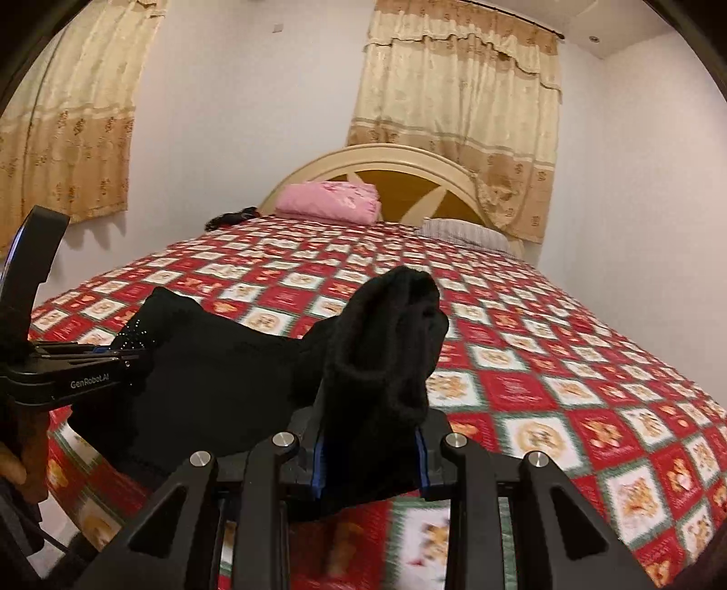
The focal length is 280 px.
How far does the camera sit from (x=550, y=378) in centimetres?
32.6

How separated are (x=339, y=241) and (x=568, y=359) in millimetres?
849

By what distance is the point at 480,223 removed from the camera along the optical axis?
1.687 m

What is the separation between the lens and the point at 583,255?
5.203ft

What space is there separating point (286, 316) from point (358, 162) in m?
1.573

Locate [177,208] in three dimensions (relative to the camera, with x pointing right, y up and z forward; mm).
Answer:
(-1317, 732, 1526)

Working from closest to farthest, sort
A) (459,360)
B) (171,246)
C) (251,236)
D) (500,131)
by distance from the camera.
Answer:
(459,360) → (171,246) → (251,236) → (500,131)

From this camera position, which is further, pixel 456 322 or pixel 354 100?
pixel 354 100

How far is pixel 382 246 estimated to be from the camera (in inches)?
42.10

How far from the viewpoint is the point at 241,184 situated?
1807 mm

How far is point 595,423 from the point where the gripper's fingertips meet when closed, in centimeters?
28.7

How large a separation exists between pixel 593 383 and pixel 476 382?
0.689 ft

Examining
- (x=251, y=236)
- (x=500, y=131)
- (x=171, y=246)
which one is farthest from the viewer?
(x=500, y=131)

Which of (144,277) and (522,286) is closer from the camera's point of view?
(144,277)

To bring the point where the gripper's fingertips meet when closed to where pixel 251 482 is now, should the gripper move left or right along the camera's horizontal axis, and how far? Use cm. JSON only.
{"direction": "left", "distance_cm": 3.0}

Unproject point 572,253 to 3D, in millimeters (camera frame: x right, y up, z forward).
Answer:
(1519, 440, 1626)

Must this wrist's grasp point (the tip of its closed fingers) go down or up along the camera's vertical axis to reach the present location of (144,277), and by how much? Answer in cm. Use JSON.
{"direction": "up", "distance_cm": 12.2}

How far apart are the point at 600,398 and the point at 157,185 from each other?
2.135 meters

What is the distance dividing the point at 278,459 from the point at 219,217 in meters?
1.878

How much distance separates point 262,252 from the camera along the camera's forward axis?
81.5 centimetres

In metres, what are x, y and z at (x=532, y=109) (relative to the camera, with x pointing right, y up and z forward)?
(1.155, 1.422, 1.299)

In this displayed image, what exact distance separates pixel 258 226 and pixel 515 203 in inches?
62.40

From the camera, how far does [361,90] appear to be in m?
1.456

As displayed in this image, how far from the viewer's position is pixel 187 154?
1.437 meters

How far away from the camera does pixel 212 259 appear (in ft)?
2.232

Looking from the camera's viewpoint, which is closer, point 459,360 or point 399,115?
point 459,360

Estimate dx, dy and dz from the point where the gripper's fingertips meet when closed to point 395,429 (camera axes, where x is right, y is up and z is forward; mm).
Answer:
(8, -2, -43)
